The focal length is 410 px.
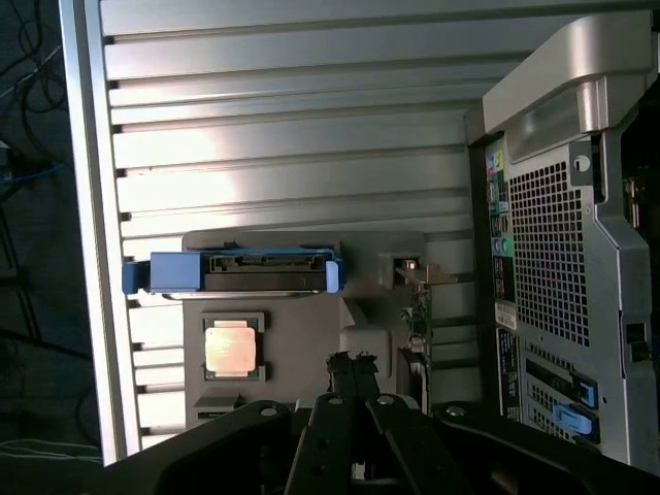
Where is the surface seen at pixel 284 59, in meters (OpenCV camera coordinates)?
(-0.040, -0.175, 0.365)

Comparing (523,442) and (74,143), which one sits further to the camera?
(74,143)

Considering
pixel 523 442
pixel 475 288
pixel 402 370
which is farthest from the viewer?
pixel 475 288

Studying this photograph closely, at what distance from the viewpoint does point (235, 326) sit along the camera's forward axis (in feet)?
1.155

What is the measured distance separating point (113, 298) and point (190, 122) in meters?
0.175

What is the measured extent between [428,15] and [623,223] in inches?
10.07

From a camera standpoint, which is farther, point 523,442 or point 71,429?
point 71,429

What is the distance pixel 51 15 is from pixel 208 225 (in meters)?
1.255

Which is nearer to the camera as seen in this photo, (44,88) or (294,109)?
(294,109)

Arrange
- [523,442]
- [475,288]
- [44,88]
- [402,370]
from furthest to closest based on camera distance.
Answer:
[44,88] → [475,288] → [402,370] → [523,442]

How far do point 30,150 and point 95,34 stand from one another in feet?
3.456

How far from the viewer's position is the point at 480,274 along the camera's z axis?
14.08 inches

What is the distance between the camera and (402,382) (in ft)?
1.050

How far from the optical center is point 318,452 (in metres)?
0.083

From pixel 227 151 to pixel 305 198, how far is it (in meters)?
0.083

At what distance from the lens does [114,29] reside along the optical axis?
1.197ft

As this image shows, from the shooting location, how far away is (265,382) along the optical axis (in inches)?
14.03

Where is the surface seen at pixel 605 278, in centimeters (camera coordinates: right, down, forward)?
(14.8, 1.4, 21.4)

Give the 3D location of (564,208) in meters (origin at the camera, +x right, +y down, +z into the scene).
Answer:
(0.144, -0.027, 0.247)

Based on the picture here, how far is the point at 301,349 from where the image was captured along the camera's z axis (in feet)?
1.204

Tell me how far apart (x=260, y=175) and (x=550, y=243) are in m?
0.241

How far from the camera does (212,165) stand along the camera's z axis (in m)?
0.369

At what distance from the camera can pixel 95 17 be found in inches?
14.35
